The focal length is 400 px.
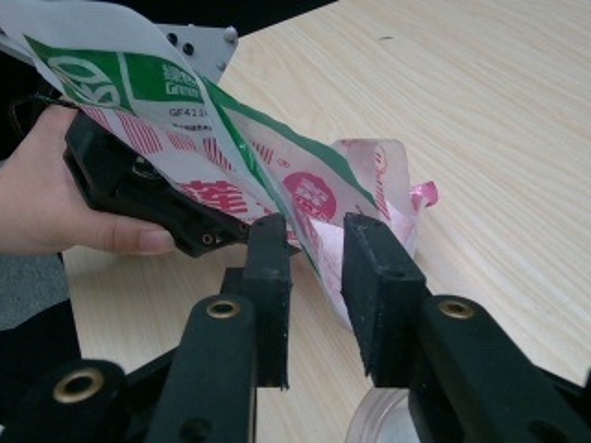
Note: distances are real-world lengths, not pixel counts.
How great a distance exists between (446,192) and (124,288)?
248 millimetres

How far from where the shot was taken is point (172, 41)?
0.159m

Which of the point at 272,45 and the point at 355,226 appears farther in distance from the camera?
the point at 272,45

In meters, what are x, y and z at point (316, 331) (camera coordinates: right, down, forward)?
(0.013, 0.069, 0.253)

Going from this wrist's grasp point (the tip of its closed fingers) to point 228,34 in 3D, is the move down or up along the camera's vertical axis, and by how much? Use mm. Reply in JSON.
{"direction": "up", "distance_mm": 87}

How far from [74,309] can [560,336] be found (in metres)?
0.312

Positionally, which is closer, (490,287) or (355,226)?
(355,226)

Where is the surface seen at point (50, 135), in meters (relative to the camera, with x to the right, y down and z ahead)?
(-0.127, -0.045, 0.202)

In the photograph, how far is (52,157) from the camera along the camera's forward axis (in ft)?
0.659

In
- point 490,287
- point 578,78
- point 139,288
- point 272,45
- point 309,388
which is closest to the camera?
point 309,388

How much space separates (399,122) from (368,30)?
0.536ft

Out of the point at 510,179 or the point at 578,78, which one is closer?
the point at 510,179

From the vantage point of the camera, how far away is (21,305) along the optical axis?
3.341 ft

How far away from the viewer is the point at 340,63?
425 mm

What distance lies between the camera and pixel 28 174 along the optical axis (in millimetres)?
203

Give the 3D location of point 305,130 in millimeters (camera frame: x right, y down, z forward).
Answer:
(9, -83, 367)

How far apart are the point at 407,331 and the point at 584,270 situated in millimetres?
246

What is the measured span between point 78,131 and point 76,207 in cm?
4.0

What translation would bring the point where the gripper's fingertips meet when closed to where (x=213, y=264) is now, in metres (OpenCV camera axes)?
(-0.064, 0.025, 0.176)

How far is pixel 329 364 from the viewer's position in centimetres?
24.0

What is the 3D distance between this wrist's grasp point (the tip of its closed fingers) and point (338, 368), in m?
0.151

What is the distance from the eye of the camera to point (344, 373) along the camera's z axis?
236 mm

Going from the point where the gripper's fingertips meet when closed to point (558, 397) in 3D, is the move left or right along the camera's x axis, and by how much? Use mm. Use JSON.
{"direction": "right", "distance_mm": 30}

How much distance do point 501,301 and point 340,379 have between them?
4.41 inches

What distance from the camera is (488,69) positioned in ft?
1.296

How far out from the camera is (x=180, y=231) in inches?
7.92

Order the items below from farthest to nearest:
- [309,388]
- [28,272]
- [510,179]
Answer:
[28,272]
[510,179]
[309,388]
